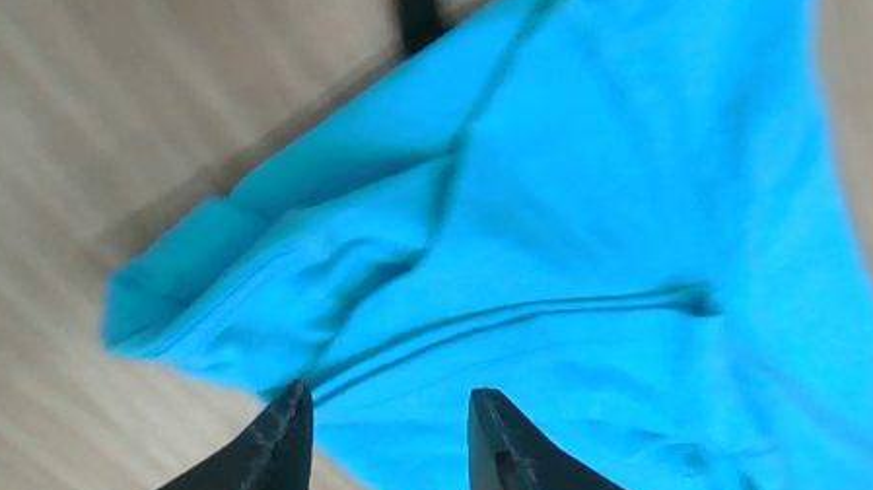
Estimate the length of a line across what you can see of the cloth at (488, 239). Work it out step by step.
Physical size ≈ 25.7 cm
Endpoints: (107, 314), (832, 172)
Size in pixels = √((832 - 107)² + (314 - 172)²) = 739 px
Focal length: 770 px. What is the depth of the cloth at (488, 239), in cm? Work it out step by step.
Depth = focal length · physical size / size in pixels = 770 · 25.7 / 739 = 26.8 cm
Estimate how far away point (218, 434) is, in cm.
26.1
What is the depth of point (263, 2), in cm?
20.5
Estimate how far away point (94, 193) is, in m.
0.214
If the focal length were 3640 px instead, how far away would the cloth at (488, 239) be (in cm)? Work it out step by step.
Depth = focal length · physical size / size in pixels = 3640 · 25.7 / 739 = 126.6 cm
